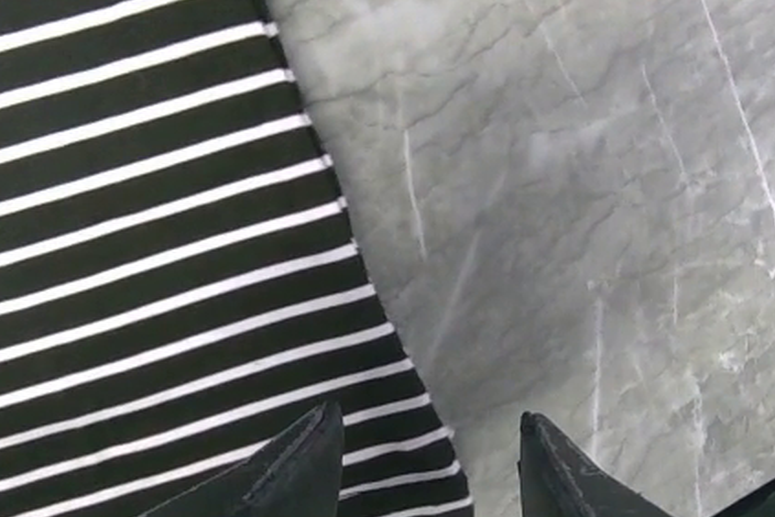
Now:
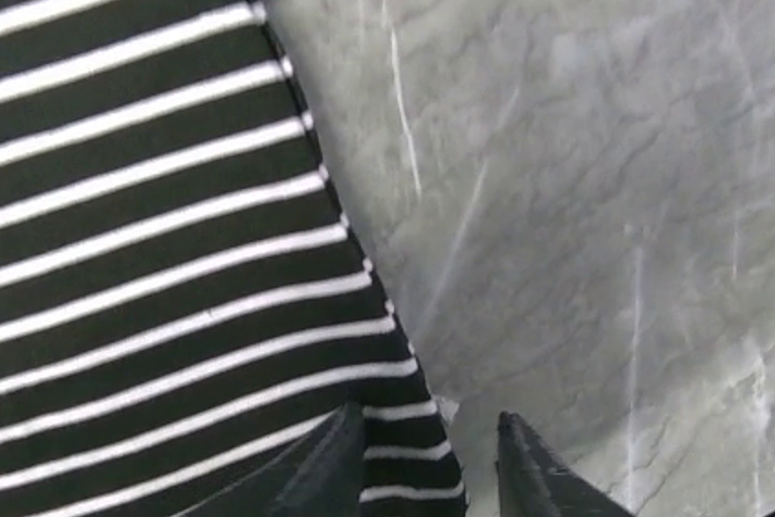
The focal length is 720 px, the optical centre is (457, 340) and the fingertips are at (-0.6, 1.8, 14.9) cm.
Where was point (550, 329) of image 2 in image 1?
[529, 366]
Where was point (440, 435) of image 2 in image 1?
[451, 455]
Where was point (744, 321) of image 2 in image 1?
[684, 357]
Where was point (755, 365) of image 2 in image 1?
[694, 393]
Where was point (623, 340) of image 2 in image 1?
[588, 374]
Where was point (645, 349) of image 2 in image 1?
[606, 381]
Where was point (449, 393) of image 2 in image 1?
[447, 421]
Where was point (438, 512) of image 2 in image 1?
out of view
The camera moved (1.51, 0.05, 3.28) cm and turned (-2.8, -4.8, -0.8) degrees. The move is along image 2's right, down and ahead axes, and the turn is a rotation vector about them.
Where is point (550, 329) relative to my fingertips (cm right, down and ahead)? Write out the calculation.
Same point in image 1: (529, 366)
Lens distortion: small
Without the rotation = (529, 366) rotated by (2.8, 4.8, 0.8) degrees = (590, 332)
Shift in x = 590 - 550 = 40 px
Pixels from centre = 590 - 457 = 133 px
Depth = (focal length * move right - pixels from centre * move ahead) / shift = (720 * 1.51 - 133 * 3.28) / 40 = (1087.2 - 436.24) / 40 = 650.96 / 40 = 16.3 cm
Right of the camera = (x - centre x) * depth / focal length = (550 - 457) * 16.3 / 720 = 2.1 cm
Down from the camera = (y - centre y) * depth / focal length = (329 - 340) * 16.3 / 720 = -0.2 cm
Offset = (right, down, depth) - fingertips = (2.1, -0.2, 16.3) - (-0.6, 1.8, 14.9) = (2.7, -2.0, 1.4) cm
Between the fingers? no
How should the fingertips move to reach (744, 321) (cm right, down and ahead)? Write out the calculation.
Same point in image 1: (684, 357)
Lens distortion: small
Without the rotation = (684, 357) rotated by (2.8, 4.8, 0.8) degrees = (752, 325)
Shift in x = 752 - 744 = 8 px, too small to triangulate
Depth by eye ≈ 17.3 cm
Right of the camera = (x - centre x) * depth / focal length = (744 - 457) * 17.3 / 720 = 6.9 cm
Down from the camera = (y - centre y) * depth / focal length = (321 - 340) * 17.3 / 720 = -0.5 cm
Offset = (right, down, depth) - fingertips = (6.9, -0.5, 17.3) - (-0.6, 1.8, 14.9) = (7.5, -2.3, 2.4) cm
Between the fingers? no
